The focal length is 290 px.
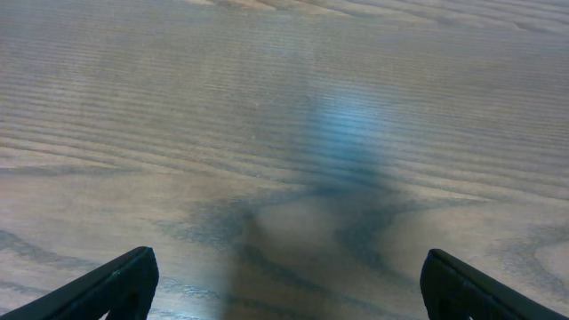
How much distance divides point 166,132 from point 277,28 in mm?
142

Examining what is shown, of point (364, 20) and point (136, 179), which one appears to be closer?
point (136, 179)

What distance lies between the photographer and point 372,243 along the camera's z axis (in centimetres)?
19.3

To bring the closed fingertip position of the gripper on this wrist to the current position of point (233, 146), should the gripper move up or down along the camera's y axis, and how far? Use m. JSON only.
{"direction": "up", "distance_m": 0.044}

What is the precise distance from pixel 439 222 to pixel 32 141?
307mm

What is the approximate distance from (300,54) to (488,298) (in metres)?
0.236

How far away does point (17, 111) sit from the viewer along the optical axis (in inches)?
9.04

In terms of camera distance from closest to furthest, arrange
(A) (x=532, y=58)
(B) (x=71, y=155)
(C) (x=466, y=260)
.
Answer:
(C) (x=466, y=260) < (B) (x=71, y=155) < (A) (x=532, y=58)

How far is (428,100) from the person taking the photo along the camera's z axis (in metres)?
0.242

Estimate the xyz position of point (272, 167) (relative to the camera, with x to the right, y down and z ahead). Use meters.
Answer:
(-0.010, 0.005, 0.214)

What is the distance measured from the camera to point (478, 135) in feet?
0.750

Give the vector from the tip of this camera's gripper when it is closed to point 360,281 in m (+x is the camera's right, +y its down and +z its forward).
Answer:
(0.048, 0.043, 0.088)

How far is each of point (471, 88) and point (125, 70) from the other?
0.301m

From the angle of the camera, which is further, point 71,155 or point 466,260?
point 71,155

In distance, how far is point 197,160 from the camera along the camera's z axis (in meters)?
0.215

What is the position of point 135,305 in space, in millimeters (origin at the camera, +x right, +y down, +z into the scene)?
(-44, 43, 84)

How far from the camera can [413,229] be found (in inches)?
7.74

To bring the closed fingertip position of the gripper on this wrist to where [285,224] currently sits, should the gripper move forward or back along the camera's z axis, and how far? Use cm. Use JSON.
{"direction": "forward", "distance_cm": 10.1}

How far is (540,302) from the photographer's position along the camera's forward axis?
7.04 inches

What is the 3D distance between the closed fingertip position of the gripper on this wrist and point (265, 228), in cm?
10.2

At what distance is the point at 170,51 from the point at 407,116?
0.705 ft

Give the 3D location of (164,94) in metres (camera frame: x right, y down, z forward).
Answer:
(-0.102, -0.055, 0.239)

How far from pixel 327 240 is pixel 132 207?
5.37 inches

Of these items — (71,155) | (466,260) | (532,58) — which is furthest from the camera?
(532,58)

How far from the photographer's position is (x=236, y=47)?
26.3 centimetres

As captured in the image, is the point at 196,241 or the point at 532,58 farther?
the point at 532,58

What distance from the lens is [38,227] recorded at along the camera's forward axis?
0.193m
